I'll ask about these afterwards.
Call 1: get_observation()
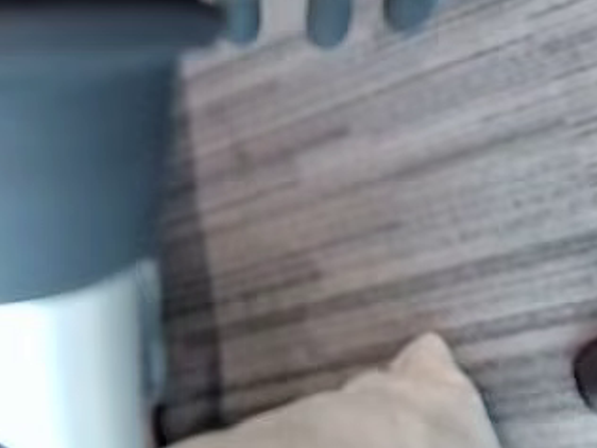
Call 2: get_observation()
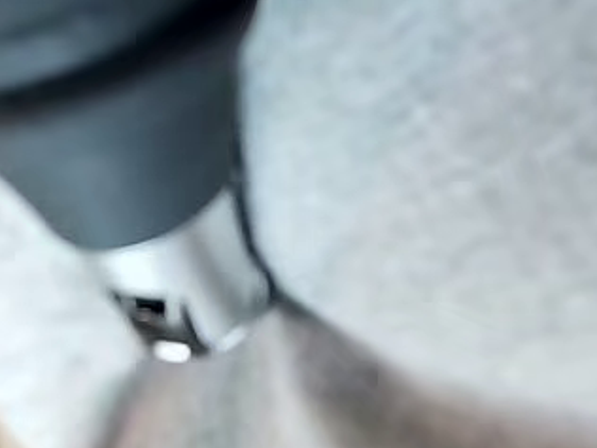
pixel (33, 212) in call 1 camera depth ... 5.5 cm
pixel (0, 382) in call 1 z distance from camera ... 6.3 cm
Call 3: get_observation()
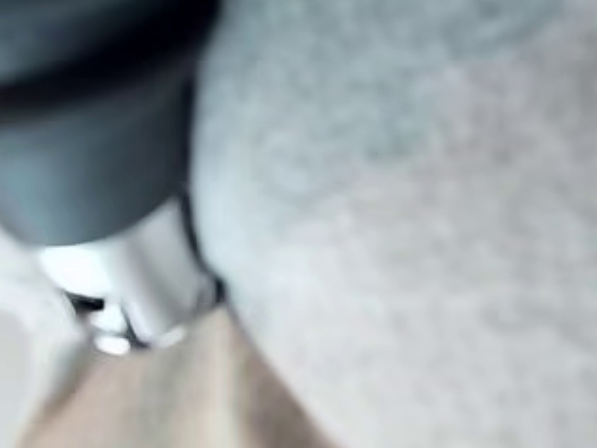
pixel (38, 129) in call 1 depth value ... 5.3 cm
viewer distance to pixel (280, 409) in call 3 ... 9.1 cm
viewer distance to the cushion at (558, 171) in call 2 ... 7.2 cm
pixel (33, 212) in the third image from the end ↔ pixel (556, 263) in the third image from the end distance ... 56.1 cm
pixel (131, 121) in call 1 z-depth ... 5.8 cm
